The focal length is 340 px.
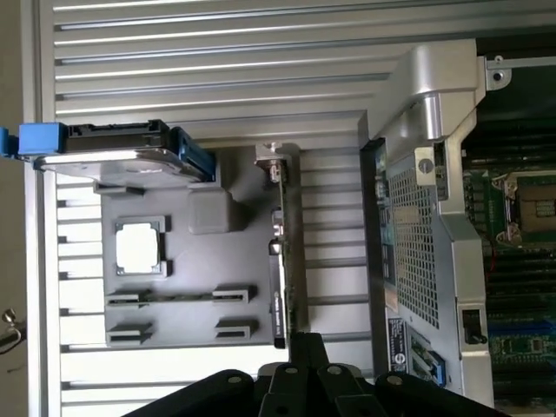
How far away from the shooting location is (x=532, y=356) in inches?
13.20

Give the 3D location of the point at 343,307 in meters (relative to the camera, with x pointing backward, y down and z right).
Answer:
(-0.364, 0.102, 0.071)

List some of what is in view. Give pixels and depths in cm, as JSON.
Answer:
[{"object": "thin edge-on card", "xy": [283, 252], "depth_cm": 28.6}]

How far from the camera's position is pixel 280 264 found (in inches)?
11.24

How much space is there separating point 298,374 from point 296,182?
0.906 ft

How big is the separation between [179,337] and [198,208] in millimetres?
197

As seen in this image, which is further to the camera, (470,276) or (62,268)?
(62,268)

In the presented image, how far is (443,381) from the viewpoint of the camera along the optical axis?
0.700ft

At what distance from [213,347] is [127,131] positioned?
248 mm

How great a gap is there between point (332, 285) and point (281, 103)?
205 mm

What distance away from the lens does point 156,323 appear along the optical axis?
0.36m

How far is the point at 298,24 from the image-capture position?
378 millimetres

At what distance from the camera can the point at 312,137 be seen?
372mm

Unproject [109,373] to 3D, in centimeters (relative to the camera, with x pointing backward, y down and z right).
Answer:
(-37.3, 17.8, -18.5)

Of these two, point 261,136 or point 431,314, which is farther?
point 261,136

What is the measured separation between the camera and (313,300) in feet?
1.20

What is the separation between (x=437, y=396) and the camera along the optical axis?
9.2cm
